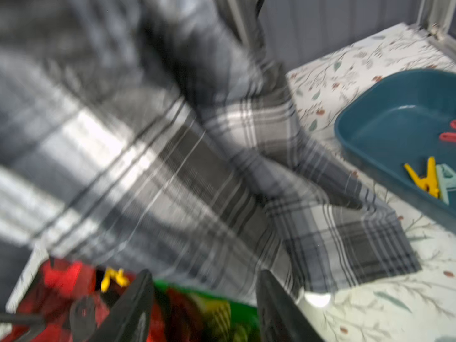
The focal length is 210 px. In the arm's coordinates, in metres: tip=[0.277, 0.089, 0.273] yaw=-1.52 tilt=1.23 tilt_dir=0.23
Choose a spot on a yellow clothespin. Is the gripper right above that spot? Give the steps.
Yellow clothespin: pixel (426, 180)
Going straight down, the gripper lands at: (300, 335)
Error right in the picture ≈ 0.204 m
Error up in the picture ≈ 0.146 m
Picture right, in the arm's axes = (cos(yaw), sin(yaw)) = (cos(-1.52), sin(-1.52)) = (0.051, -0.999)
Picture up, in the arm's axes = (-sin(yaw), cos(yaw)) = (0.999, 0.051)
Move = error right × picture right + error up × picture up = 0.204 × (0.051, -0.999) + 0.146 × (0.999, 0.051) = (0.156, -0.196) m
Target = tip + move = (0.277, 0.089) + (0.156, -0.196) = (0.433, -0.107) m
Length of the move = √(0.156² + (-0.196)²) = 0.251 m
Lined up (within 0.02 m)? 0.251 ≥ 0.02, so no
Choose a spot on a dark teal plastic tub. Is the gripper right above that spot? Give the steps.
Dark teal plastic tub: pixel (391, 125)
Going straight down, the gripper lands at: (300, 335)
Error right in the picture ≈ 0.215 m
Error up in the picture ≈ 0.251 m
Picture right, in the arm's axes = (cos(yaw), sin(yaw)) = (cos(-1.52), sin(-1.52)) = (0.051, -0.999)
Picture up, in the arm's axes = (-sin(yaw), cos(yaw)) = (0.999, 0.051)
Move = error right × picture right + error up × picture up = 0.215 × (0.051, -0.999) + 0.251 × (0.999, 0.051) = (0.262, -0.202) m
Target = tip + move = (0.277, 0.089) + (0.262, -0.202) = (0.539, -0.113) m
Length of the move = √(0.262² + (-0.202)²) = 0.331 m
Lined up (within 0.02 m)? 0.331 ≥ 0.02, so no
